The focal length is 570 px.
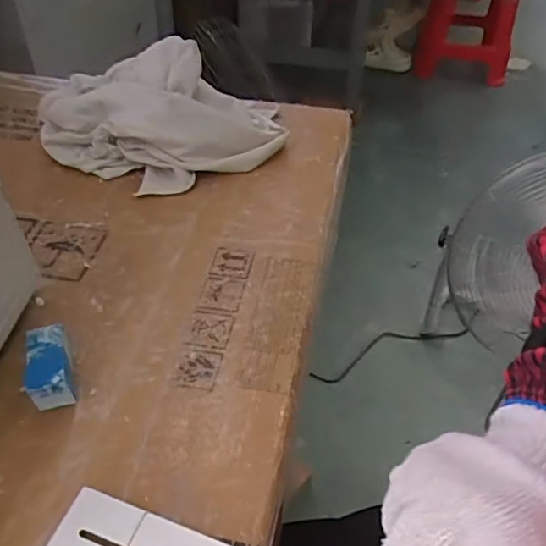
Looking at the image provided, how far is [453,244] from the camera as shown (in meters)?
1.263

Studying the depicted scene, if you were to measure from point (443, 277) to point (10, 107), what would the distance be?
1004 millimetres

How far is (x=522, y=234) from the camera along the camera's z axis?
3.963ft

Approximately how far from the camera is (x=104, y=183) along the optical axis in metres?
0.540

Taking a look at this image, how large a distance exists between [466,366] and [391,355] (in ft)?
0.592

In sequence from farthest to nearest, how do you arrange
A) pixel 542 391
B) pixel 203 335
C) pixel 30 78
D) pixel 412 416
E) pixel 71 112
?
pixel 412 416 → pixel 30 78 → pixel 71 112 → pixel 203 335 → pixel 542 391

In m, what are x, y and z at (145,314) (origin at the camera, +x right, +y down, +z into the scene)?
(-0.096, 0.031, 0.427)

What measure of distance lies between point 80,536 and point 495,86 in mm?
2431

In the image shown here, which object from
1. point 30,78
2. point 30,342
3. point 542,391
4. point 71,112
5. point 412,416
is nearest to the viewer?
point 542,391

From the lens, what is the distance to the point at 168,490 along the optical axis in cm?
33.4

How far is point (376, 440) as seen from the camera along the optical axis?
1251 mm

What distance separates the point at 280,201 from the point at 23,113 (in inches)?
11.73

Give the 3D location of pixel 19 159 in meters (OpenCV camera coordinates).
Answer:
(-0.245, -0.110, 0.553)

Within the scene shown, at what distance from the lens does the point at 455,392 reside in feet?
4.366

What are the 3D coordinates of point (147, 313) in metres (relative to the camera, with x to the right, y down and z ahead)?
(-0.094, 0.031, 0.428)

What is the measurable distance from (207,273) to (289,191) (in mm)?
126

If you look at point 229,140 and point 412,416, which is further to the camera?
point 412,416

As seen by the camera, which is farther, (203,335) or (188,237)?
(188,237)

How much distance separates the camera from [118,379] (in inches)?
15.26

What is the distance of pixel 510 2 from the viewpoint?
6.766 ft

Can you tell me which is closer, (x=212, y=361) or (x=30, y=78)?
(x=212, y=361)

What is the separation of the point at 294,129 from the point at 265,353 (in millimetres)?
290

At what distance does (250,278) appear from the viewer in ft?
1.500
